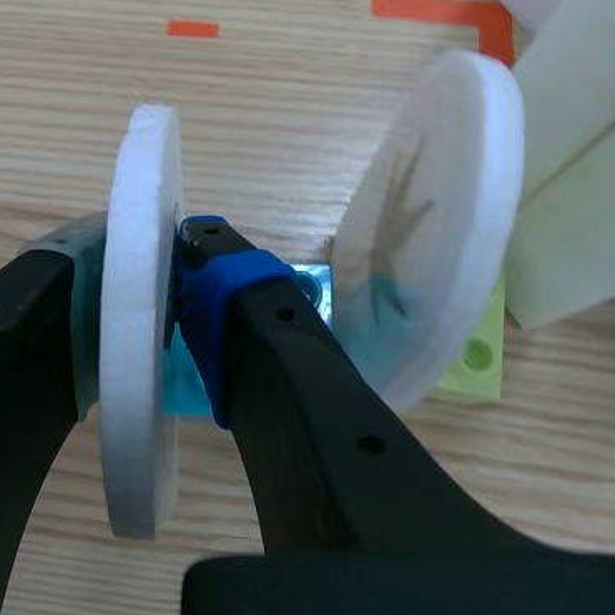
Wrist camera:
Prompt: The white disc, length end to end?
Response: roughly 6.1 cm

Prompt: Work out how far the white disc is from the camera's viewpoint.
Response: roughly 8.9 cm

